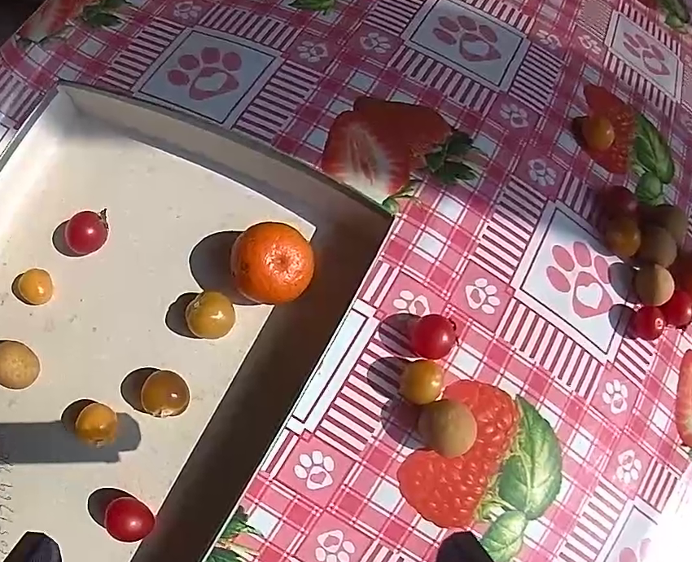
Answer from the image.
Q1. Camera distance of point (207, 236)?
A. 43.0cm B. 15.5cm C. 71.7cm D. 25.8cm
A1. D. 25.8cm

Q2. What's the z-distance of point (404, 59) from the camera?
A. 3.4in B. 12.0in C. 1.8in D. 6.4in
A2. B. 12.0in

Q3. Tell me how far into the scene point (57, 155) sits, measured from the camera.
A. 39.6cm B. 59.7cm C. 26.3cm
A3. C. 26.3cm

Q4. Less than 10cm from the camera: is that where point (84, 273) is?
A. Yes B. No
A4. B. No

